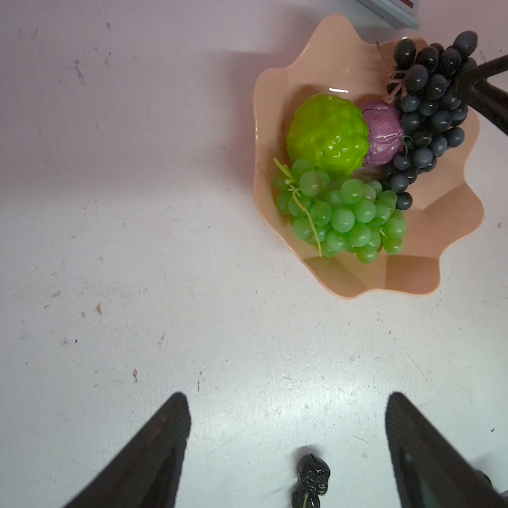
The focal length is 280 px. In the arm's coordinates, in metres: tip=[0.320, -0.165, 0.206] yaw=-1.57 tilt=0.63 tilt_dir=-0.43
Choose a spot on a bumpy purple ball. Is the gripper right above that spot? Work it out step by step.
Bumpy purple ball: at (384, 131)
Going straight down, the gripper lands at: (224, 326)
Offset right in the picture: about 0.144 m
Offset up in the picture: about 0.177 m
Picture right, in the arm's axes = (cos(yaw), sin(yaw)) = (cos(-1.57), sin(-1.57)) = (0.001, -1.000)
Picture up, in the arm's axes = (-sin(yaw), cos(yaw)) = (1.000, 0.001)
Move = offset right * picture right + offset up * picture up = 0.144 * (0.001, -1.000) + 0.177 * (1.000, 0.001) = (0.177, -0.144) m
Goal = tip + move = (0.320, -0.165) + (0.177, -0.144) = (0.497, -0.309) m
Distance to move = sqrt(0.177^2 + (-0.144)^2) = 0.228 m
Lined up (within 0.02 m)? 0.228 >= 0.02, so no
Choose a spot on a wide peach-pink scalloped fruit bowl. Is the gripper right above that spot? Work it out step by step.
Wide peach-pink scalloped fruit bowl: at (427, 272)
Going straight down, the gripper lands at: (224, 326)
Offset right in the picture: about 0.193 m
Offset up in the picture: about 0.048 m
Picture right, in the arm's axes = (cos(yaw), sin(yaw)) = (cos(-1.57), sin(-1.57)) = (0.001, -1.000)
Picture up, in the arm's axes = (-sin(yaw), cos(yaw)) = (1.000, 0.001)
Move = offset right * picture right + offset up * picture up = 0.193 * (0.001, -1.000) + 0.048 * (1.000, 0.001) = (0.048, -0.193) m
Goal = tip + move = (0.320, -0.165) + (0.048, -0.193) = (0.368, -0.358) m
Distance to move = sqrt(0.048^2 + (-0.193)^2) = 0.199 m
Lined up (within 0.02 m)? 0.199 >= 0.02, so no
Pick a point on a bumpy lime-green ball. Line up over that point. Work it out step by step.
Bumpy lime-green ball: at (327, 131)
Going straight down, the gripper lands at: (224, 326)
Offset right in the picture: about 0.077 m
Offset up in the picture: about 0.161 m
Picture right, in the arm's axes = (cos(yaw), sin(yaw)) = (cos(-1.57), sin(-1.57)) = (0.001, -1.000)
Picture up, in the arm's axes = (-sin(yaw), cos(yaw)) = (1.000, 0.001)
Move = offset right * picture right + offset up * picture up = 0.077 * (0.001, -1.000) + 0.161 * (1.000, 0.001) = (0.161, -0.077) m
Goal = tip + move = (0.320, -0.165) + (0.161, -0.077) = (0.481, -0.242) m
Distance to move = sqrt(0.161^2 + (-0.077)^2) = 0.178 m
Lined up to begin with (within 0.02 m)? 0.178 >= 0.02, so no
